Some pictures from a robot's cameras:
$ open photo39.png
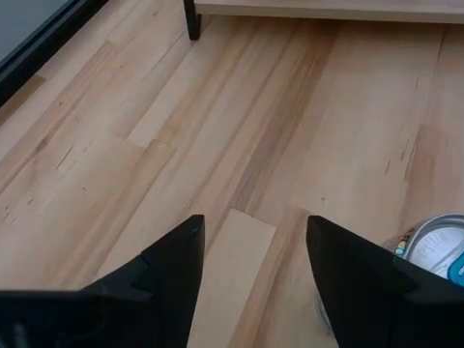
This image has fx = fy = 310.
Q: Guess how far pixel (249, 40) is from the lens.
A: 14.3 inches
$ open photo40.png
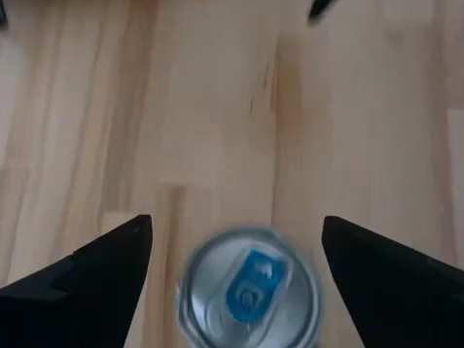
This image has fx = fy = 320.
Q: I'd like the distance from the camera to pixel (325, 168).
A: 10.2 inches
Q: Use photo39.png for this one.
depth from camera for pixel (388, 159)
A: 11.6 inches
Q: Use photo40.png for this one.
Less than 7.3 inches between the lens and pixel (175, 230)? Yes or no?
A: no
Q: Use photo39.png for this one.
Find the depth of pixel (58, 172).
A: 10.9 inches
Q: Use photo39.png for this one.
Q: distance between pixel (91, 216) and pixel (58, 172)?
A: 2.2 inches
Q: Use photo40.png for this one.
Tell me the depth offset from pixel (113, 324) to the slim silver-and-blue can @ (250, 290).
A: 1.4 inches
